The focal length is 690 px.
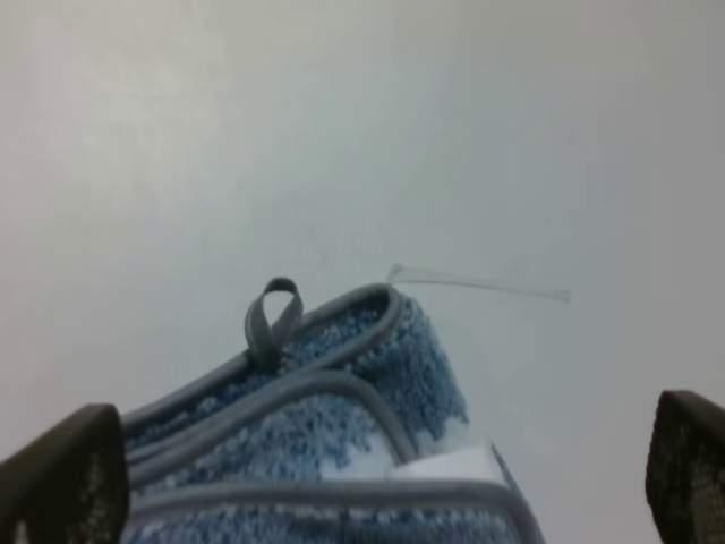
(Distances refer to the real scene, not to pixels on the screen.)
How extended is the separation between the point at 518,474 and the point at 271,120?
5.83 inches

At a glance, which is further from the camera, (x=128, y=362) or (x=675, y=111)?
(x=675, y=111)

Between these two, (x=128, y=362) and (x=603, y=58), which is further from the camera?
(x=603, y=58)

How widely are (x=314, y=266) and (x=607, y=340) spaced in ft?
0.383

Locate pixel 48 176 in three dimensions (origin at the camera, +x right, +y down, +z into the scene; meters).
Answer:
(-0.096, -0.030, 0.212)

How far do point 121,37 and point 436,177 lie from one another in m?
0.118

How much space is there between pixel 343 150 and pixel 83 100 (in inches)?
3.40

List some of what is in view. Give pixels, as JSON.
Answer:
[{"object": "towel", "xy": [339, 436]}, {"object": "thin loose thread", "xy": [482, 285]}]

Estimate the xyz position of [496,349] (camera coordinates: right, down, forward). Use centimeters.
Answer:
(4.8, 2.7, 24.6)

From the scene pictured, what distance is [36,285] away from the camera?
0.204m

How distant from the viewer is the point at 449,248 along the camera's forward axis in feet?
0.821

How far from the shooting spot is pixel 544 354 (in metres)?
0.252

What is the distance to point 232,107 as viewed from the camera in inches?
9.31

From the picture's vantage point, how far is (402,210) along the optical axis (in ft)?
0.814

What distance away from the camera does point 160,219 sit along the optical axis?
220mm

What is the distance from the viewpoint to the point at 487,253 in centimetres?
25.5

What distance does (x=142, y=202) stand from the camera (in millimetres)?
219
